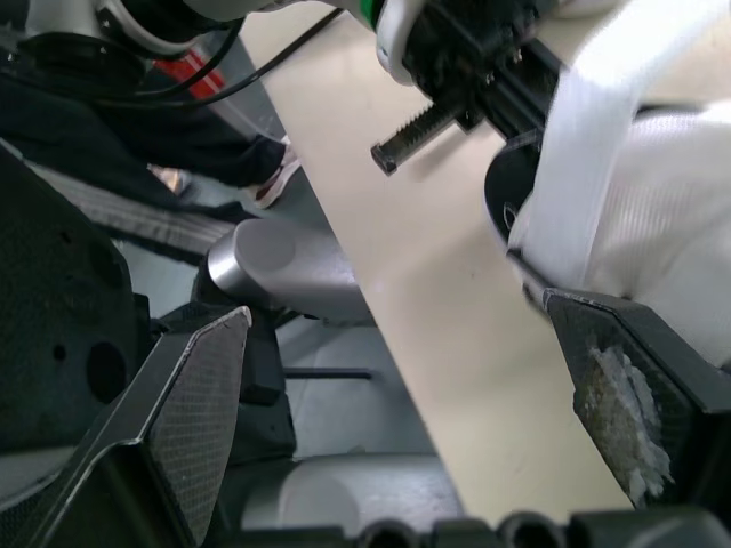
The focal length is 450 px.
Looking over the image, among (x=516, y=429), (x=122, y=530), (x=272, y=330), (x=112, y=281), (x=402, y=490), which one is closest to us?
(x=122, y=530)

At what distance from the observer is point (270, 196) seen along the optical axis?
3.882ft

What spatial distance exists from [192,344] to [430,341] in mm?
138

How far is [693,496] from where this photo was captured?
0.06 metres

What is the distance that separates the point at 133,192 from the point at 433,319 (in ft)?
2.46

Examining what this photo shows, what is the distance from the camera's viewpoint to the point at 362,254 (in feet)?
0.76

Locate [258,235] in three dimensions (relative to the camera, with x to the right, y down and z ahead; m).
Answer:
(-0.098, -0.042, 0.412)

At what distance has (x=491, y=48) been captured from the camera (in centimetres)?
14.4

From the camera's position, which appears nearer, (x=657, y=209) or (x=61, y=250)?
(x=657, y=209)

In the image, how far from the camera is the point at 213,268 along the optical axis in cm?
39.4

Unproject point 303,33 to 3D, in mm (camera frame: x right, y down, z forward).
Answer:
(-42, -173, 305)

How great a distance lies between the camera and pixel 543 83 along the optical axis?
15.6 cm

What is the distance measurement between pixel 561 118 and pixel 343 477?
27.3cm

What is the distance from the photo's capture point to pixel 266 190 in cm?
118.7

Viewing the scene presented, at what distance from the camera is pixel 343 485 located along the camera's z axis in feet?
0.98

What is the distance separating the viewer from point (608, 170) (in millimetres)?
96

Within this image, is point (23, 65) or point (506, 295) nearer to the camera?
point (506, 295)

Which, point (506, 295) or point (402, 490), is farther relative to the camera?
point (402, 490)

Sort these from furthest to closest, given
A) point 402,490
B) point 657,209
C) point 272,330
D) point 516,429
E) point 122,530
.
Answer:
point 272,330, point 402,490, point 516,429, point 657,209, point 122,530

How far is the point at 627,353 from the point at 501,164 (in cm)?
11.7

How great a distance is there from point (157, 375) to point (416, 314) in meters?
0.15

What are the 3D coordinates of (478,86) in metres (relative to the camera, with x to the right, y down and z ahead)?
(0.043, -0.073, 0.165)

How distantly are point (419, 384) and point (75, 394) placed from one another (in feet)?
0.48
